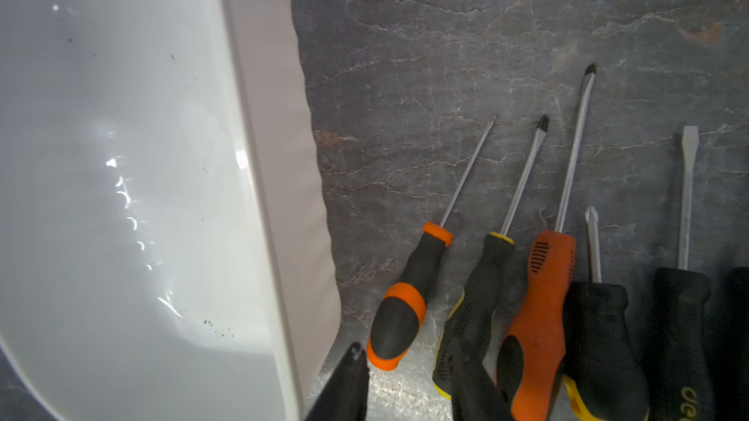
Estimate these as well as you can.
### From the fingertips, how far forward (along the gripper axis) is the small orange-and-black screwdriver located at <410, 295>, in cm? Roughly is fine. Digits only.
5

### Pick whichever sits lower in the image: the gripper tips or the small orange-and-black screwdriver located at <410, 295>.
the gripper tips

